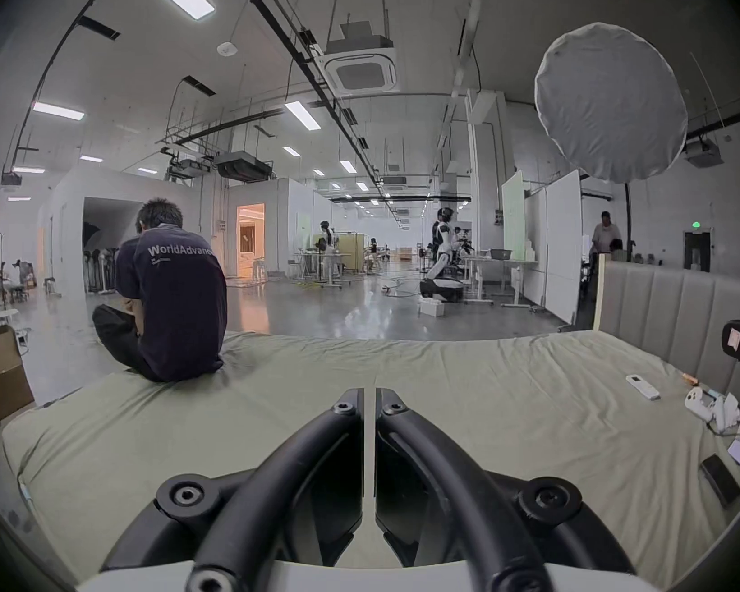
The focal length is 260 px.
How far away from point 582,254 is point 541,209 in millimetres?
1275

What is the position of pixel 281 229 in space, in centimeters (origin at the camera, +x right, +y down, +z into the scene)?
(-256.7, -188.9, 695.8)

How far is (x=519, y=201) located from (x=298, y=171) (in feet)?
21.537

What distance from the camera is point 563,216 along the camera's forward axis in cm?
245.3

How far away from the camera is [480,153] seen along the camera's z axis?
5.205 metres

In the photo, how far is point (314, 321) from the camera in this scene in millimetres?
3248

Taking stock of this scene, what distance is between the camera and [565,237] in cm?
244.4

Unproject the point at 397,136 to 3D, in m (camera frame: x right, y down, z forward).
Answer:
(0.852, -4.797, 6.732)

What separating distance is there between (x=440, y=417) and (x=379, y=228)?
277.54 inches

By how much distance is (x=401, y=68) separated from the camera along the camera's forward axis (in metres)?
4.149

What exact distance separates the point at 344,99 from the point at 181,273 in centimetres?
709.2

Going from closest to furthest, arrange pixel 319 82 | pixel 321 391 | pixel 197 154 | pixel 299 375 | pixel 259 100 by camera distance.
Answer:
pixel 321 391 < pixel 299 375 < pixel 319 82 < pixel 259 100 < pixel 197 154

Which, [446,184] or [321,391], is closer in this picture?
[321,391]

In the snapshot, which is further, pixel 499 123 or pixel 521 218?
pixel 499 123

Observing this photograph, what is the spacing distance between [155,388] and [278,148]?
27.455ft

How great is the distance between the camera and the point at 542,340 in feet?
3.120

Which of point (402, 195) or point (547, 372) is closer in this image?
point (547, 372)

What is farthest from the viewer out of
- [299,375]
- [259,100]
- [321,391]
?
[259,100]

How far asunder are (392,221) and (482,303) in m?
4.168

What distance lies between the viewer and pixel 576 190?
202.3 cm

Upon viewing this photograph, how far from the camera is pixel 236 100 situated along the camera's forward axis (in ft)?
14.874

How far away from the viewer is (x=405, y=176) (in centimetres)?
740.4

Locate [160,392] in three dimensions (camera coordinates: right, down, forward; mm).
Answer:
(-617, 298, 563)
